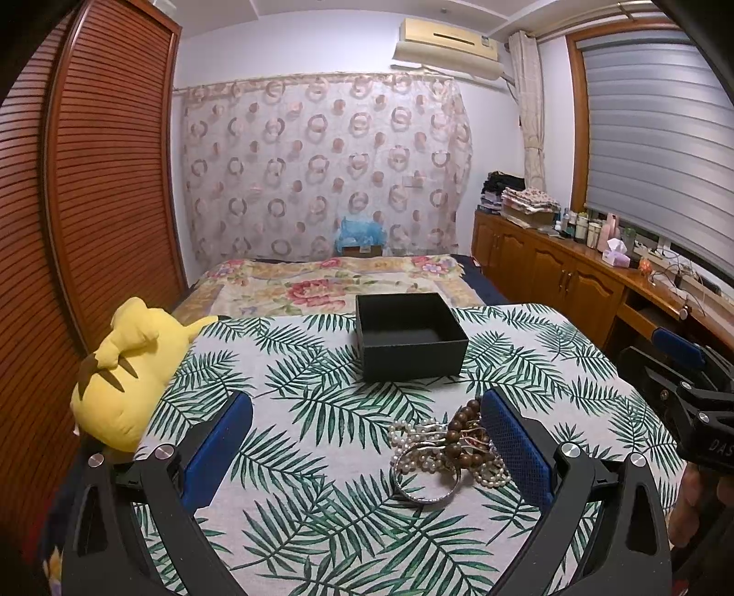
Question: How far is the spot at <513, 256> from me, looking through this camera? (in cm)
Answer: ~176.6 cm.

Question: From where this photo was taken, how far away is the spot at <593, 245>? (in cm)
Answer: ~128.3 cm.

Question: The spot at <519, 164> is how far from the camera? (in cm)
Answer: ~196.8 cm.

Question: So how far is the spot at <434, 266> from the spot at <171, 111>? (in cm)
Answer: ~239.7 cm.

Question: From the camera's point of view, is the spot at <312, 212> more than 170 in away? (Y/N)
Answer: N.

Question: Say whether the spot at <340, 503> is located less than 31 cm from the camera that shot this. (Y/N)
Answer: Y.

